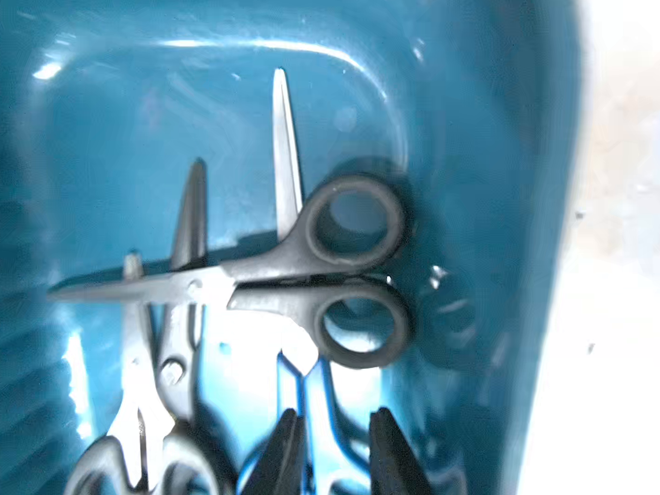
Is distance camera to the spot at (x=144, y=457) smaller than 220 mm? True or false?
true

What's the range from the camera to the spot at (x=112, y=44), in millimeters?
113 mm

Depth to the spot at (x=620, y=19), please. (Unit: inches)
4.7 in

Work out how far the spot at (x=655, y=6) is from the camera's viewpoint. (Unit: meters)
0.118 m

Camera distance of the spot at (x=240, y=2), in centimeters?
10.1 cm

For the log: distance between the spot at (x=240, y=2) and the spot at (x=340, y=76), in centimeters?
3.9 cm

